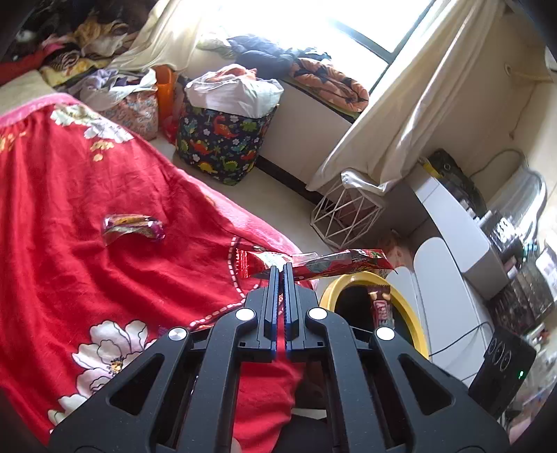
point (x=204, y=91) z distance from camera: 81.5 cm
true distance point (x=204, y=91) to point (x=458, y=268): 124.8 cm
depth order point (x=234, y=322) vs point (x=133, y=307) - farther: point (x=133, y=307)
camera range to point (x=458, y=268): 51.3 cm
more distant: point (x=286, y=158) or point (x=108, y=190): point (x=286, y=158)
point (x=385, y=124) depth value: 103.0 cm
